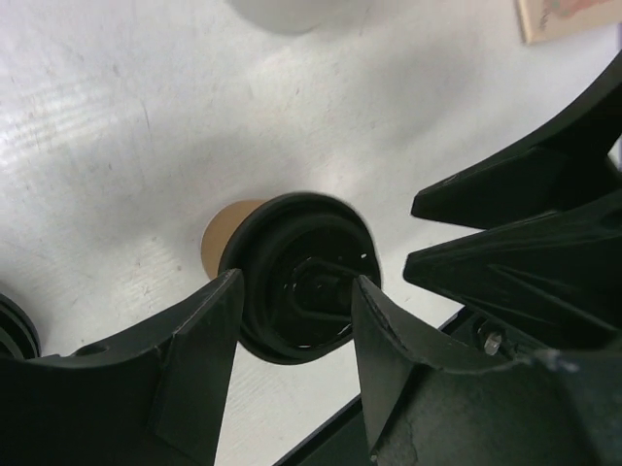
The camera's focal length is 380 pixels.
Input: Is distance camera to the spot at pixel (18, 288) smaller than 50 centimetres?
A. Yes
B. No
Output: A.
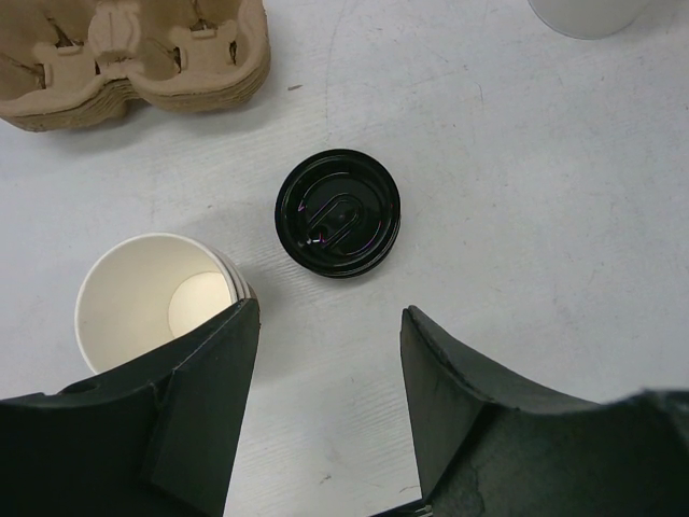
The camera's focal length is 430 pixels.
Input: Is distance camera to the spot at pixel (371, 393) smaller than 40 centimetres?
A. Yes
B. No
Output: A.
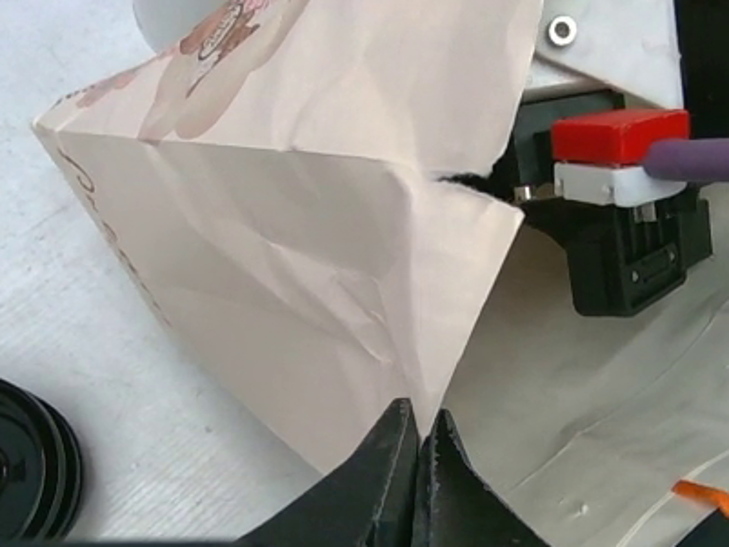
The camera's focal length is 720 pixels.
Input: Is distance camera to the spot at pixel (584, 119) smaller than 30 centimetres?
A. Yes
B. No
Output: A.
